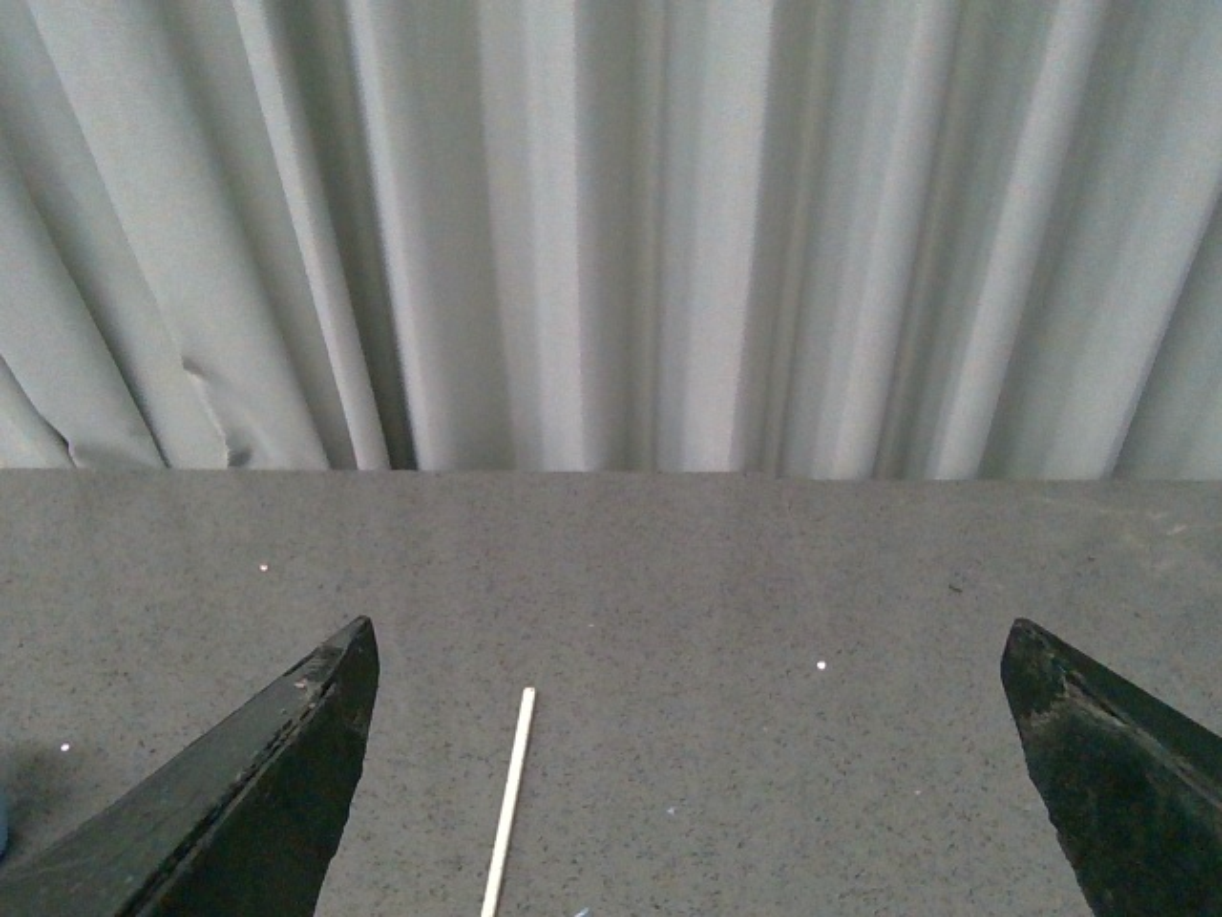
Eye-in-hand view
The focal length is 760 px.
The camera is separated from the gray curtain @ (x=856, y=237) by 602 mm.
